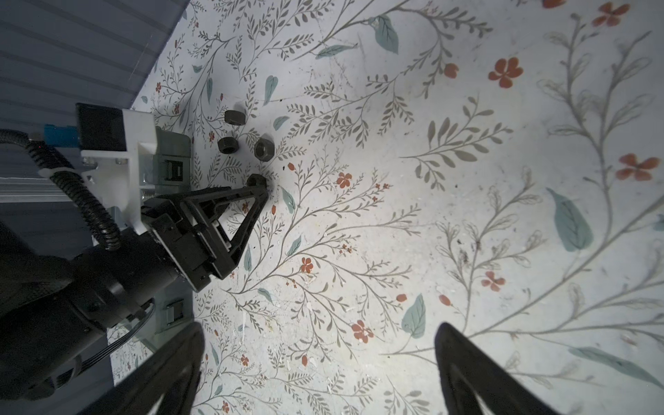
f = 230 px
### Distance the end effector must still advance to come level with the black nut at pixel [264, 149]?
199 millimetres

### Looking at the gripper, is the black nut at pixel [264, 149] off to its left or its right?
Left

